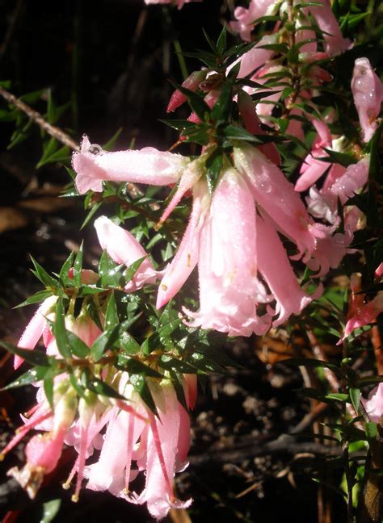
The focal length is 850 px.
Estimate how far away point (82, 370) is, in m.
0.109
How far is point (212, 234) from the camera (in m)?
0.112
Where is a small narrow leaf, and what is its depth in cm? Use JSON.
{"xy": [61, 331], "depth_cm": 10.8}
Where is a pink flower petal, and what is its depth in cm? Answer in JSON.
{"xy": [125, 167], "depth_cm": 12.0}
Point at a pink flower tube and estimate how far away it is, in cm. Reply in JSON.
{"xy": [229, 262], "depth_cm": 10.9}
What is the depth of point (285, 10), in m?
0.154
